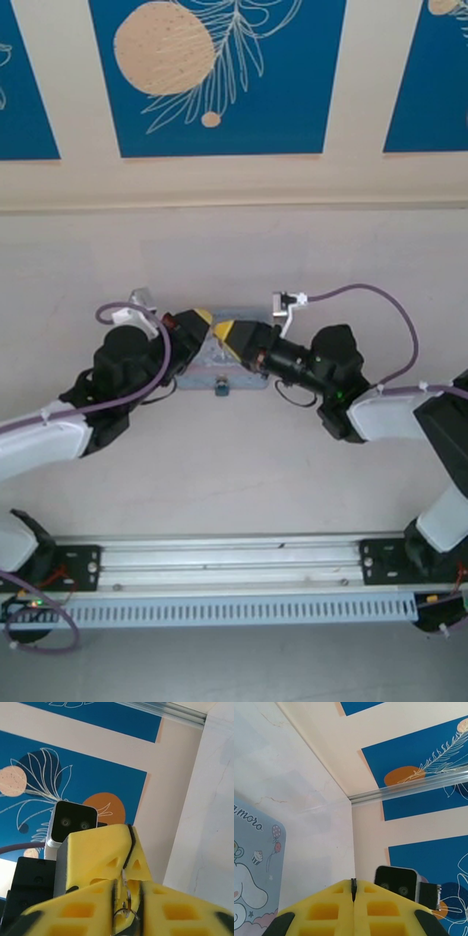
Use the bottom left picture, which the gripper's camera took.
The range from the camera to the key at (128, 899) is 103 mm.
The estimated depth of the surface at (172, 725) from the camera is 698 mm.
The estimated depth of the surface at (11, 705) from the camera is 674 mm.
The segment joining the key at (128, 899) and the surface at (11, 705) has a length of 796 mm.
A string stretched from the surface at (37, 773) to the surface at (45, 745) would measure 99 mm.
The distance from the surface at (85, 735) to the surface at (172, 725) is 308 mm.
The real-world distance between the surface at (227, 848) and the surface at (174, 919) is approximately 327 mm.
